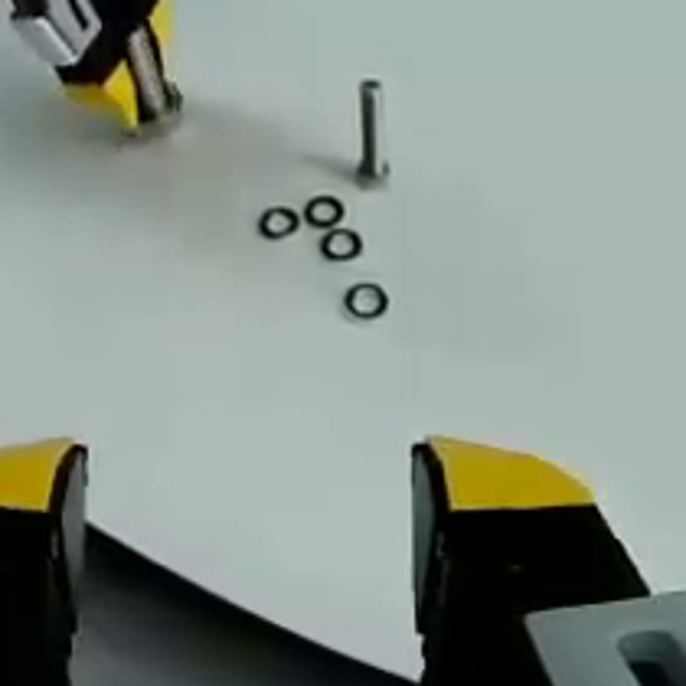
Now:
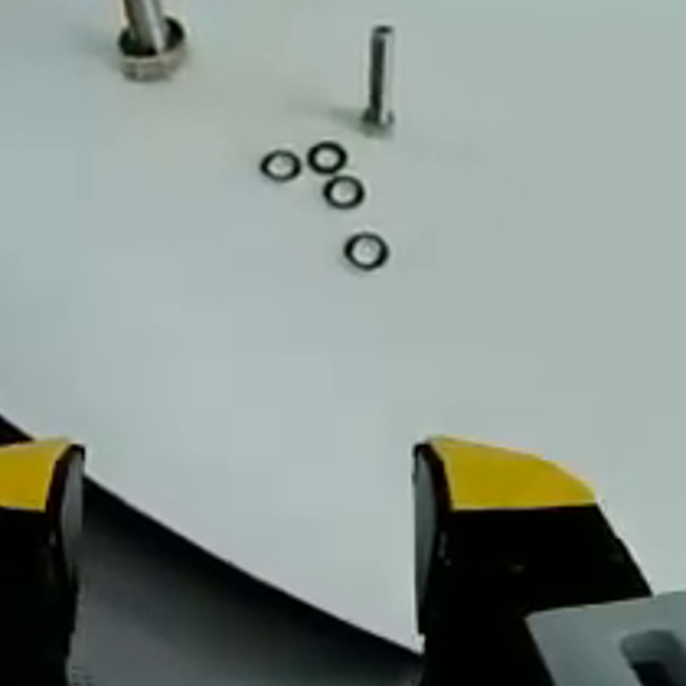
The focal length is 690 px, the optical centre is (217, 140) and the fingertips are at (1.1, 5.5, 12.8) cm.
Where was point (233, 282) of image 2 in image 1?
[235, 337]
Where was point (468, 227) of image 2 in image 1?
[464, 265]
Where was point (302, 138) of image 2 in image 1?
[299, 194]
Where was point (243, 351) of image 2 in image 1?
[245, 403]
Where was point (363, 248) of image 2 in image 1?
[362, 298]
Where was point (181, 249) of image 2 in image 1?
[184, 308]
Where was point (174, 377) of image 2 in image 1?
[178, 430]
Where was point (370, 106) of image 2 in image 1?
[364, 159]
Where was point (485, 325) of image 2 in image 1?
[483, 364]
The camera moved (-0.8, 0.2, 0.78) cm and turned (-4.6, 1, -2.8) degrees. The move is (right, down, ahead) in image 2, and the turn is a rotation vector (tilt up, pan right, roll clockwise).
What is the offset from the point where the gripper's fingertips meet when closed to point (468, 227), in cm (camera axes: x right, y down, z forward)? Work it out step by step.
Same point in image 1: (464, 265)
Lens distortion: large, but it mostly cancels out here
With the camera's turn undone = (464, 265) rotated by (4.6, -1, 2.8) degrees = (443, 219)
Parallax in x = 443 - 468 = -25 px
Pixels from centre = 443 - 217 = 226 px
Depth = (focal length · move right - pixels from centre · move ahead) / parallax = (690 · (-0.8) - 226 · 0.78) / (-25) = (-552 - 176.28) / (-25) = -728.28 / (-25) = 29.1 cm
Right of the camera ≈ 11.2 cm
Down from the camera ≈ 3.8 cm
Offset = (right, down, depth) - fingertips = (11.2, 3.8, 29.1) - (1.1, 5.5, 12.8) = (10.1, -1.7, 16.3) cm
Between the fingers? no
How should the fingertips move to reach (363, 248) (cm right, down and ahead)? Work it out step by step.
Same point in image 1: (362, 298)
Lens distortion: small
With the camera's turn undone = (362, 298) rotated by (4.6, -1, 2.8) degrees = (341, 247)
Parallax in x = 341 - 363 = -22 px
Pixels from centre = 341 - 217 = 124 px
Depth = (focal length · move right - pixels from centre · move ahead) / parallax = (690 · (-0.8) - 124 · 0.78) / (-22) = (-552 - 96.72) / (-22) = -648.72 / (-22) = 29.5 cm
Right of the camera ≈ 6.4 cm
Down from the camera ≈ 4.7 cm
Offset = (right, down, depth) - fingertips = (6.4, 4.7, 29.5) - (1.1, 5.5, 12.8) = (5.3, -0.8, 16.7) cm
Between the fingers? no
